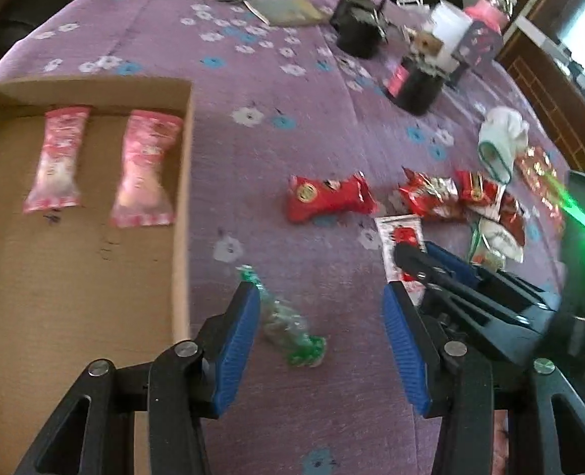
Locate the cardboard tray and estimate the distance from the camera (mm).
(x=183, y=159), 187 mm
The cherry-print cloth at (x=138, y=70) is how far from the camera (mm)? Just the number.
not visible
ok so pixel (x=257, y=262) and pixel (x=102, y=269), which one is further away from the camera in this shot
pixel (x=257, y=262)
